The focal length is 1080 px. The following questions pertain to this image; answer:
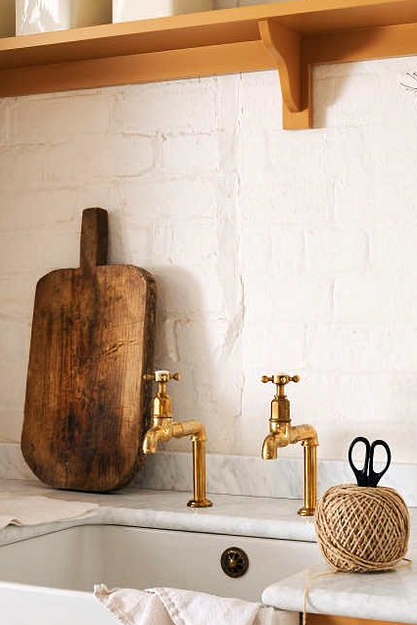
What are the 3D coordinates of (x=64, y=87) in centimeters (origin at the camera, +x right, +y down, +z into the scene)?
(-29, -45, 219)

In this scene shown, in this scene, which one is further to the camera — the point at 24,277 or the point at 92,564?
the point at 24,277

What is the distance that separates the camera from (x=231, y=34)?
6.40ft

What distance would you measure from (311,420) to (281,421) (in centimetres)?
19

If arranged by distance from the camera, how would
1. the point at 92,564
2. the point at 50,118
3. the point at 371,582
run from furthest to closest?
the point at 50,118, the point at 92,564, the point at 371,582

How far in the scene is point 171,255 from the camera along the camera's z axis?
2.09 m

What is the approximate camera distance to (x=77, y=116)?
7.17 feet

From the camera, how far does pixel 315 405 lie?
6.40 ft

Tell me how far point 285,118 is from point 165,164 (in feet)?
0.88

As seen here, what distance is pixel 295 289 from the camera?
1977mm

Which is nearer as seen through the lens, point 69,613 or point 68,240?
point 69,613

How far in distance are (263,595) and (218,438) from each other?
75 cm

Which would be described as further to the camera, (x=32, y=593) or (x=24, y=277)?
(x=24, y=277)

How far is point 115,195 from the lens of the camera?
7.04 ft

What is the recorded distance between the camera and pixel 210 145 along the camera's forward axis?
6.74 feet

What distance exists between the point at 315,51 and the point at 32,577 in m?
1.03

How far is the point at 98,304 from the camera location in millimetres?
2094

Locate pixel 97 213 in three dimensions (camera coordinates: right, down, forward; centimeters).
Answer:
(-22, -19, 211)

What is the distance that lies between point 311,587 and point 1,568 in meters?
0.59

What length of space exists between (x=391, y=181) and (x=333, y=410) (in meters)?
0.42

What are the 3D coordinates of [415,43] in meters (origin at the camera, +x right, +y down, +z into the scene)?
(0.36, -0.46, 1.86)

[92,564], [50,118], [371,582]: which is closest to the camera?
[371,582]

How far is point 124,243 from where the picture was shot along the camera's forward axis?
83.9 inches
